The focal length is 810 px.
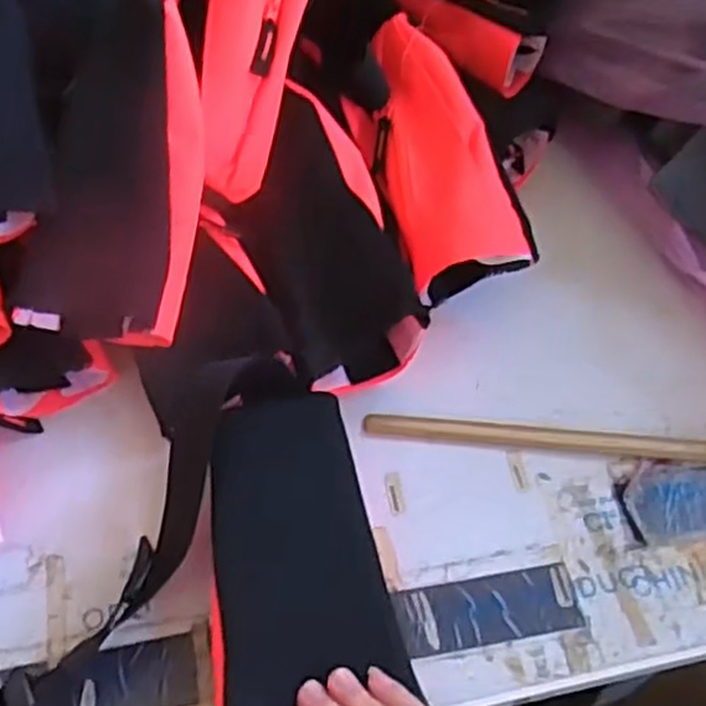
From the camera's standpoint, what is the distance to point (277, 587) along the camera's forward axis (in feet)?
1.465

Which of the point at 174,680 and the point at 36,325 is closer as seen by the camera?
the point at 174,680

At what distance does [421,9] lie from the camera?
642 millimetres

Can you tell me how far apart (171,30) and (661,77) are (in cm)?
36.4

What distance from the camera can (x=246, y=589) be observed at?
443 millimetres

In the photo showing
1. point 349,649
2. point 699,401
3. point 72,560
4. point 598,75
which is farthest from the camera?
point 598,75

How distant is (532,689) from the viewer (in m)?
0.452

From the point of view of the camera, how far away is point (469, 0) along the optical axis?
25.42 inches

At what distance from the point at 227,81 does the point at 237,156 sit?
0.049 m

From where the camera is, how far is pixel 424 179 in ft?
1.880

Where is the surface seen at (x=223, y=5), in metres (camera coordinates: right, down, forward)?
(-0.086, -0.233, 0.543)

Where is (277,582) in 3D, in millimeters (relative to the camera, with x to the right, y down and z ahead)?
(-42, 126, 448)

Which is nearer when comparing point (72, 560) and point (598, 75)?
point (72, 560)

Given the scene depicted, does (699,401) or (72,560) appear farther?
(699,401)

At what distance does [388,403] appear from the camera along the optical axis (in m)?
0.551

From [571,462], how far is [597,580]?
0.078 m

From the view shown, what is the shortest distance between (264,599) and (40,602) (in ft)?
0.446

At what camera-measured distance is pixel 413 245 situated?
0.568 metres

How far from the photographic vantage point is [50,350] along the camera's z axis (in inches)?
20.04

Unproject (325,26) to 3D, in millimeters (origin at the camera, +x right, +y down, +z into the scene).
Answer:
(-22, -258, 640)

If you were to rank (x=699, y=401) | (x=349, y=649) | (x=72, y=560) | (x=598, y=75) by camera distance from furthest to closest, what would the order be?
(x=598, y=75), (x=699, y=401), (x=72, y=560), (x=349, y=649)

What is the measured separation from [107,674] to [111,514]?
9.1cm

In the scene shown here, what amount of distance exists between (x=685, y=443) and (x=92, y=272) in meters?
0.398
